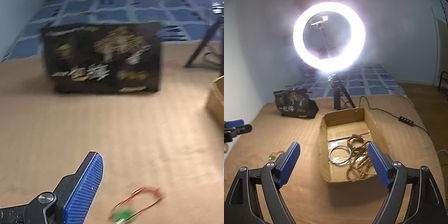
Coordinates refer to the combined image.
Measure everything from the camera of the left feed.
**Depth reading at the red-corded green charm at (134,208)? Use a full sentence.**
Seen from the camera, the red-corded green charm at (134,208) lies at a depth of 11in.

**What depth does the camera see the surface at (73,220) at? Tell me briefly.**
The surface at (73,220) is at a depth of 3in.

**For my depth test, please say which of the surface at (64,123) and the surface at (34,75) is the farther object. Use a full sentence.**
Ranking the surface at (64,123) and the surface at (34,75) by depth, the farther comes out as the surface at (34,75).

**So how far away from us is the surface at (210,121) in this picture? Use a full sentence.**
From the viewpoint of this photo, the surface at (210,121) is 14in away.

**Judge whether the surface at (62,44) lies more than 30in away from the camera.**
no

**Say the depth of the surface at (208,135). Use a full sentence.**
Along the camera's viewing axis, the surface at (208,135) is 13in out.

